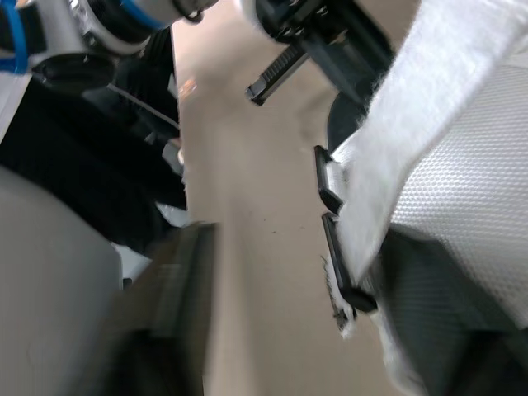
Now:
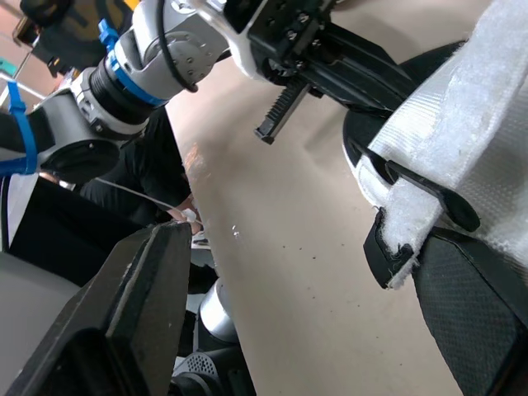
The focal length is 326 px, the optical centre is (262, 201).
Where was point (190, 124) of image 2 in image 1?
[192, 51]
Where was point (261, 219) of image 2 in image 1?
[237, 177]
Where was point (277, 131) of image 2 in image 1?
[268, 94]
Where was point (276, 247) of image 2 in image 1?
[244, 208]
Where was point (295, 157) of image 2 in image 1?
[283, 121]
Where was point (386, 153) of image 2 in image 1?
[346, 168]
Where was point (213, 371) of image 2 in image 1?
hidden
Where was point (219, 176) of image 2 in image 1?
[209, 119]
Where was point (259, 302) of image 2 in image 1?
[218, 255]
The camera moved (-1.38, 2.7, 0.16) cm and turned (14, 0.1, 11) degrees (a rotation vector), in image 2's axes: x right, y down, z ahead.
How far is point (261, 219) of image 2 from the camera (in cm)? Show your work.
In image 1: (237, 177)
Lens distortion: small
With the camera's turn undone = (237, 177) rotated by (-14, -0.1, -11) degrees = (240, 262)
Disparity in y = 262 − 219 = 43 px
Pixels from centre = 262 − 201 = 61 px
Depth = (focal length × move down − pixels from centre × move ahead) ÷ disparity = (326 × 2.7 − 61 × 0.16) ÷ 43 = (880.2 − 9.76) ÷ 43 = 870.44 ÷ 43 = 20.2 cm
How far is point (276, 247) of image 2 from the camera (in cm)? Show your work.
In image 1: (244, 208)
Lens distortion: small
With the camera's turn undone = (244, 208) rotated by (-14, -0.1, -11) degrees = (252, 293)
Disparity in y = 293 − 247 = 46 px
Pixels from centre = 293 − 201 = 92 px
Depth = (focal length × move down − pixels from centre × move ahead) ÷ disparity = (326 × 2.7 − 92 × 0.16) ÷ 46 = (880.2 − 14.72) ÷ 46 = 865.48 ÷ 46 = 18.8 cm
